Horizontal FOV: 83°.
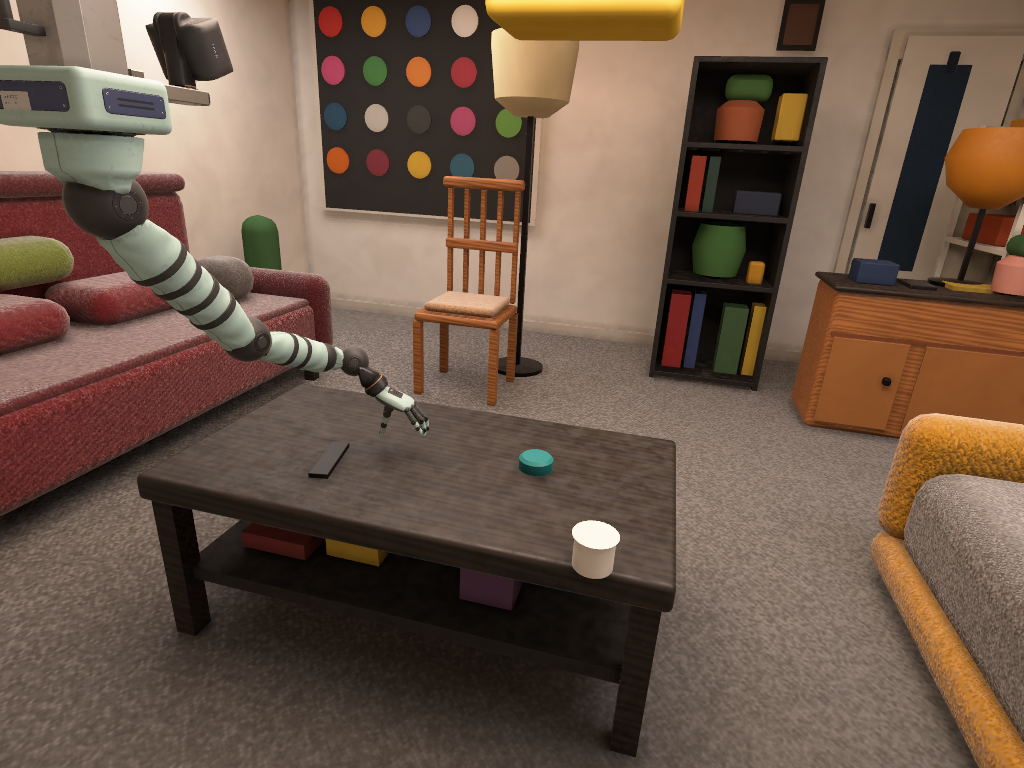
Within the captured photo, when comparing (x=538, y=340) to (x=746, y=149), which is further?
(x=538, y=340)

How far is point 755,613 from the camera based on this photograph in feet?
5.871

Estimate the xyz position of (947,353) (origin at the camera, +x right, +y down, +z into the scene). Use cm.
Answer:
(214.1, -15.0, 284.6)

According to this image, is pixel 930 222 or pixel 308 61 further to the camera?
pixel 308 61

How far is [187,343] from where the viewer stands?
2.468m

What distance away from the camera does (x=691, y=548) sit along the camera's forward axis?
2.084 metres

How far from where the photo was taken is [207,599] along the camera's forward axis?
5.331 ft

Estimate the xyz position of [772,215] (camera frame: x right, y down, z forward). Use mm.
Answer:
(1527, -988, 3392)

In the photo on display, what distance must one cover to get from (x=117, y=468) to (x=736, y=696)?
8.002 feet

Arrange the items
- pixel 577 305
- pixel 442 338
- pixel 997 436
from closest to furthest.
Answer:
pixel 997 436 → pixel 442 338 → pixel 577 305

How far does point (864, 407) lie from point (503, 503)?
2491 millimetres

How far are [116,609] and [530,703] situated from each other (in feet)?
4.005

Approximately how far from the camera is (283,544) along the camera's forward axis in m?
1.589

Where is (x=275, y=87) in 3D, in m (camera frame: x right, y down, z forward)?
(-1.795, -2.250, 4.392)

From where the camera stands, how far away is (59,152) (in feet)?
2.799

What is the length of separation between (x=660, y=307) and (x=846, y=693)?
97.40 inches

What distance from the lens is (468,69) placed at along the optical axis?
13.611ft

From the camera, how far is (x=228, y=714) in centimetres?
138.1

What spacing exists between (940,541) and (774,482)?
37.45 inches

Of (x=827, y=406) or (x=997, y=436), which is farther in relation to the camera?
(x=827, y=406)

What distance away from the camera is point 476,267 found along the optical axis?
185.81 inches

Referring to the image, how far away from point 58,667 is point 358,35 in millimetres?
4326

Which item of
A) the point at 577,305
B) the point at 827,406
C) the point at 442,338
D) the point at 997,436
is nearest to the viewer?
the point at 997,436
